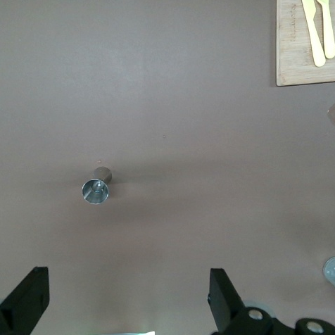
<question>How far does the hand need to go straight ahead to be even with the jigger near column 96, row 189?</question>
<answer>The jigger near column 96, row 189: 343 millimeters.</answer>
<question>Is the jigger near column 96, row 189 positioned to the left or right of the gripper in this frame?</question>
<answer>Hmm, left.</answer>
